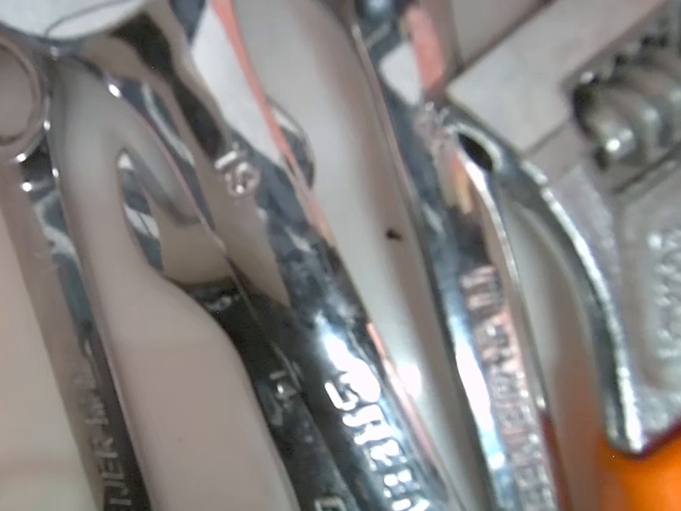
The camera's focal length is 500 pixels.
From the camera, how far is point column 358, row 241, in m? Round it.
0.08 metres.
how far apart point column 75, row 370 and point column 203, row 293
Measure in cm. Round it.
3 centimetres.
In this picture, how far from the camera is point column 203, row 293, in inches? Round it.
3 inches.
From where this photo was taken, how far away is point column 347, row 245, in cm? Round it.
8 centimetres.
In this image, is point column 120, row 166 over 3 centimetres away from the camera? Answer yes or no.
Yes.
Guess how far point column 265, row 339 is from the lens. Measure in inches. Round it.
3 inches.
